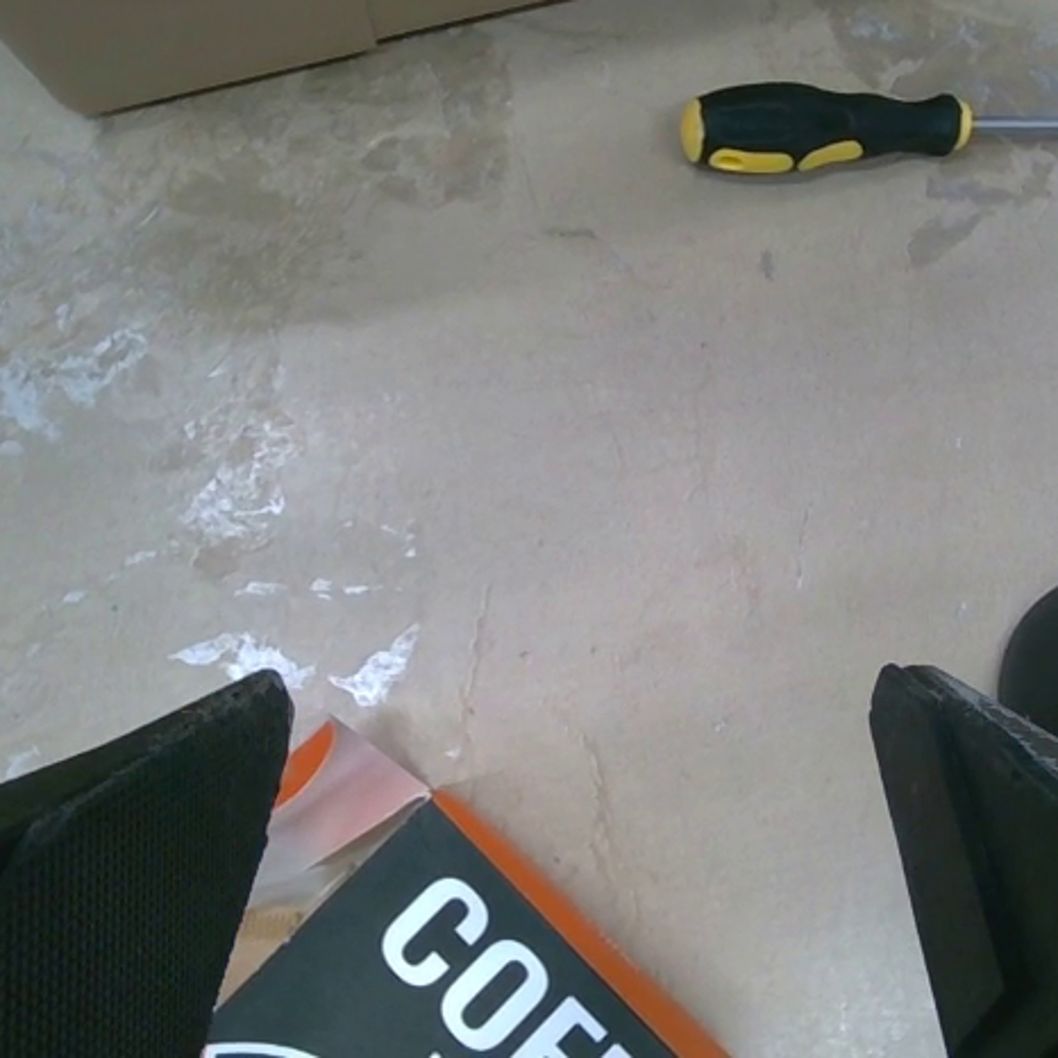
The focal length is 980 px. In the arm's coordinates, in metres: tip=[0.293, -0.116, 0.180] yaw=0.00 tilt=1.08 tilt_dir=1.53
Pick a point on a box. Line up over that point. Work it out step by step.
Box: pixel (130, 37)
Going straight down, the gripper lands at: (578, 722)
Gap right in the picture ≈ -0.141 m
Gap up in the picture ≈ 0.201 m
Picture right, in the arm's axes = (cos(yaw), sin(yaw)) = (cos(0.00), sin(0.00)) = (1.000, 0.000)
Picture up, in the arm's axes = (-sin(yaw), cos(yaw)) = (0.000, 1.000)
Move = gap right × picture right + gap up × picture up = -0.141 × (1.000, 0.000) + 0.201 × (0.000, 1.000) = (-0.141, 0.201) m
Target = tip + move = (0.293, -0.116) + (-0.141, 0.201) = (0.152, 0.085) m
Length of the move = √((-0.141)² + 0.201²) = 0.246 m
Lined up before moving (within 0.02 m)? 0.246 ≥ 0.02, so no
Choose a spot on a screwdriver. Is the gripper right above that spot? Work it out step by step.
Screwdriver: pixel (766, 128)
Going straight down, the gripper lands at: (578, 722)
Gap right in the picture ≈ 0.058 m
Gap up in the picture ≈ 0.195 m
Picture right, in the arm's axes = (cos(yaw), sin(yaw)) = (cos(0.00), sin(0.00)) = (1.000, 0.000)
Picture up, in the arm's axes = (-sin(yaw), cos(yaw)) = (0.000, 1.000)
Move = gap right × picture right + gap up × picture up = 0.058 × (1.000, 0.000) + 0.195 × (0.000, 1.000) = (0.058, 0.195) m
Target = tip + move = (0.293, -0.116) + (0.058, 0.195) = (0.351, 0.079) m
Length of the move = √(0.058² + 0.195²) = 0.203 m
Lined up (within 0.02 m)? 0.203 ≥ 0.02, so no
